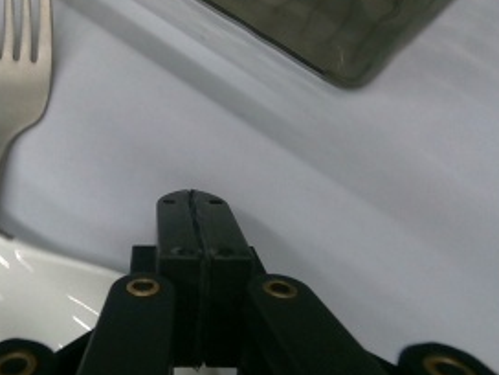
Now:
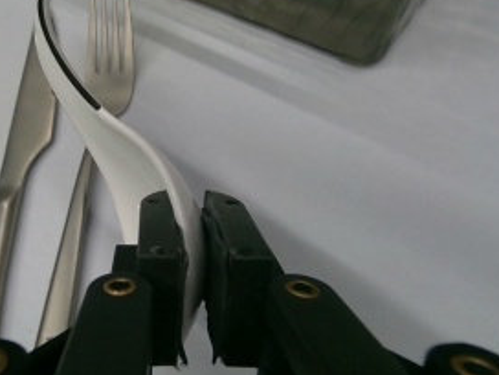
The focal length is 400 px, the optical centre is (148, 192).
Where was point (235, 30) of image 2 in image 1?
[193, 14]
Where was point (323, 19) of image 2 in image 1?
[314, 25]
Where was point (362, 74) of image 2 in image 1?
[346, 99]
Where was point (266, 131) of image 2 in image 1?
[230, 172]
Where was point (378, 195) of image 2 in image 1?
[359, 273]
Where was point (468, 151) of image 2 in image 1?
[457, 219]
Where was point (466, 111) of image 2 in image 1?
[457, 164]
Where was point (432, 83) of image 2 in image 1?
[422, 122]
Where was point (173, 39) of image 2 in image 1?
[108, 16]
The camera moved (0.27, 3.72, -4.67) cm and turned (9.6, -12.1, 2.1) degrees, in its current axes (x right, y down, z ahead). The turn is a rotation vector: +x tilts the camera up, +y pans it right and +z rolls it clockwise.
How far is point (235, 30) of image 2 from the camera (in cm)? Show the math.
In image 1: (193, 14)
Lens distortion: small
With the camera's turn undone = (193, 14) rotated by (-9.6, 12.1, -2.1) degrees = (271, 81)
Disparity in y = 81 − 30 = 51 px
Pixels from centre = 81 − 192 = -111 px
Depth = (focal length × move down − pixels from centre × move ahead) ÷ disparity = (400 × 3.72 − (-111) × (-4.67)) ÷ 51 = (1488 − 518.37) ÷ 51 = 969.63 ÷ 51 = 19.0 cm
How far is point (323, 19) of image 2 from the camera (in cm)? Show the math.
In image 1: (314, 25)
Lens distortion: small
With the camera's turn undone = (314, 25) rotated by (-9.6, 12.1, -2.1) degrees = (405, 77)
Disparity in x = 405 − 323 = 82 px
Pixels from centre = 405 − 148 = 257 px
Depth = (focal length × move right − pixels from centre × move ahead) ÷ disparity = (400 × 0.27 − 257 × (-4.67)) ÷ 82 = (108 − (-1200.19)) ÷ 82 = 1308.19 ÷ 82 = 16.0 cm
